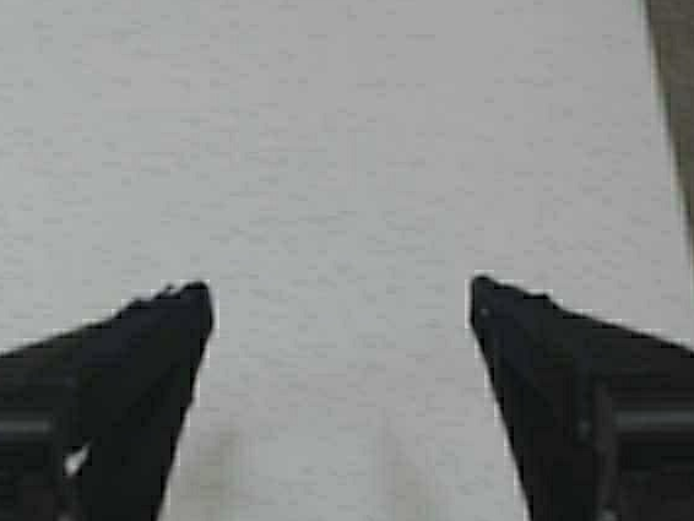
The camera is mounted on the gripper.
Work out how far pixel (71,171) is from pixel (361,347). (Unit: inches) about 7.7 in
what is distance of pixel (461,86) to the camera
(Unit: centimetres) about 52.3 cm
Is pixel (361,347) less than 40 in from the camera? yes
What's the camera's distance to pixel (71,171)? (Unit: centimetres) about 45.7 cm
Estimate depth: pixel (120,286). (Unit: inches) about 16.8 in
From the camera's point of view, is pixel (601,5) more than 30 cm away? yes
